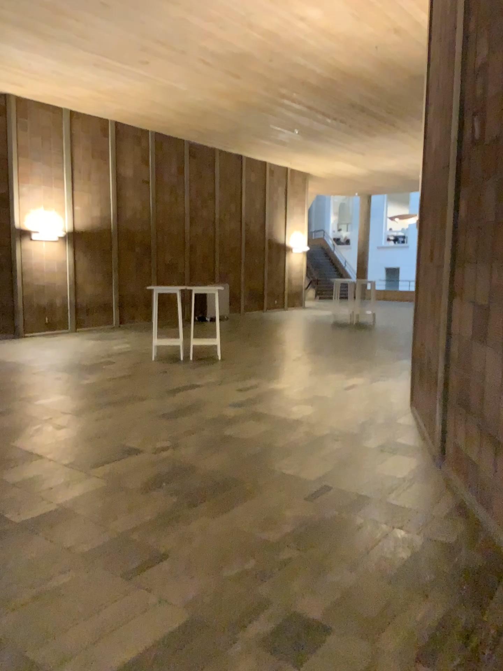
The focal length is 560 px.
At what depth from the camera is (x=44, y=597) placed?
2.61 meters

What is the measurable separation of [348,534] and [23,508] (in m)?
2.00

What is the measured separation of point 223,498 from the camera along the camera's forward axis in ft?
12.2

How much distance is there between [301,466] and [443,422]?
3.74 ft

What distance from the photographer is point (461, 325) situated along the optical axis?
3.94 meters

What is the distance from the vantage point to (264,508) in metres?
3.58

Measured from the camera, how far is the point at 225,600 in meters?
2.59

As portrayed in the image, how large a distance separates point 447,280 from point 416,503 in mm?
1557

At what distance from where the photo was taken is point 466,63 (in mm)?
3586

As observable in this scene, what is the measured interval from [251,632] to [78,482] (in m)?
1.97

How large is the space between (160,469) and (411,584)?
2074mm

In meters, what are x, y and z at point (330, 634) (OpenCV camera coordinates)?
(0.33, 1.27, 2.37)

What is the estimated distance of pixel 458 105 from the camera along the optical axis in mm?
3660

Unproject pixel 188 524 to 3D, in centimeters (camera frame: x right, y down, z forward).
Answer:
(-38, 113, 334)

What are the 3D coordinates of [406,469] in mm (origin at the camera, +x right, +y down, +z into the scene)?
(1171, 1034, 4285)

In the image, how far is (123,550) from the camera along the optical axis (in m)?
3.02

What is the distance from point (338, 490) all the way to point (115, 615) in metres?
1.85

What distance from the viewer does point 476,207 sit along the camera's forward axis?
149 inches
